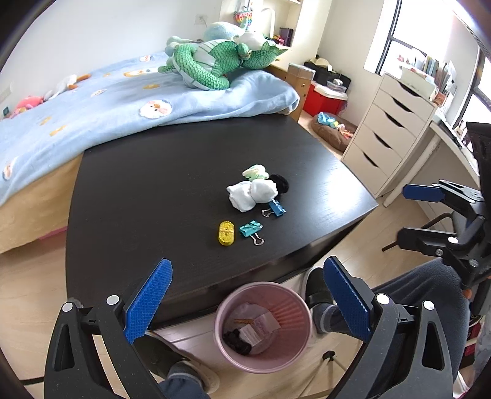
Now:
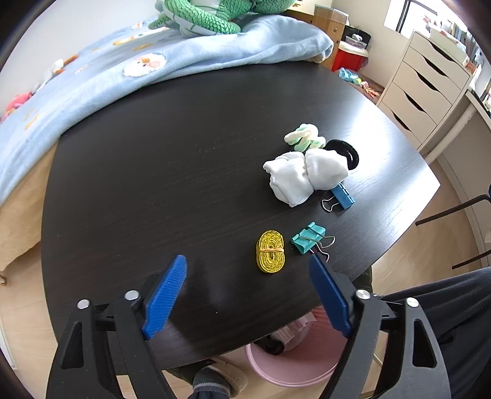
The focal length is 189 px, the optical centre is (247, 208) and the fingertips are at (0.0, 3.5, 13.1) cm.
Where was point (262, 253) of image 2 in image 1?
[220, 231]
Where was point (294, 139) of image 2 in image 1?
[247, 174]
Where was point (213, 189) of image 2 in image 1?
[196, 199]
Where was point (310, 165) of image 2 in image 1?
[252, 187]
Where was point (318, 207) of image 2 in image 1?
[260, 214]
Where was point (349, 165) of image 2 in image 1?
[279, 188]
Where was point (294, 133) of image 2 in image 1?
[247, 170]
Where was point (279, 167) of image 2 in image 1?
[235, 189]
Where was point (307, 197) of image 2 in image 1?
[252, 207]
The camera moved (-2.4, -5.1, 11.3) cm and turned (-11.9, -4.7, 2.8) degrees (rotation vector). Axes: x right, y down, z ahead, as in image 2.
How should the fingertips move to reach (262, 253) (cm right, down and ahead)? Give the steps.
In image 1: (220, 231)
Lens distortion: small
With the camera's turn undone = (220, 231) rotated by (11.9, 4.7, -2.8) degrees = (236, 192)
Disparity in y = 192 − 253 = -61 px
Pixels from centre = 192 − 208 = -16 px
Depth = (focal length × move down − pixels from centre × move ahead) / disparity = (189 × (-5.1) − (-16) × 11.3) / (-61) = (-963.9 − (-180.8)) / (-61) = -783.1 / (-61) = 12.8 cm
Right of the camera = (x − centre x) × depth / focal length = (262 − 247) × 12.8 / 189 = 1.0 cm
Down from the camera = (y − centre y) × depth / focal length = (253 − 208) × 12.8 / 189 = 3.0 cm
Offset = (right, down, depth) − fingertips = (1.0, 3.0, 12.8) − (0.0, 3.5, 13.1) = (1.0, -0.5, -0.3) cm
If I closed now, would that point be between the fingertips? yes
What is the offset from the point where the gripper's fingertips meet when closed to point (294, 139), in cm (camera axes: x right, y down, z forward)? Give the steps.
In image 1: (247, 174)
Lens distortion: small
With the camera's turn undone = (247, 174) rotated by (11.9, 4.7, -2.8) degrees = (260, 131)
Disparity in x = 260 − 294 = -34 px
Pixels from centre = 260 − 247 = 13 px
Depth = (focal length × move right − pixels from centre × move ahead) / disparity = (189 × (-2.4) − 13 × 11.3) / (-34) = (-453.6 − 146.9) / (-34) = -600.5 / (-34) = 17.7 cm
Right of the camera ≈ 4.7 cm
Down from the camera ≈ -6.9 cm
Offset = (right, down, depth) − fingertips = (4.7, -6.9, 17.7) − (0.0, 3.5, 13.1) = (4.7, -10.4, 4.6) cm
If I closed now, would that point be between the fingertips? no
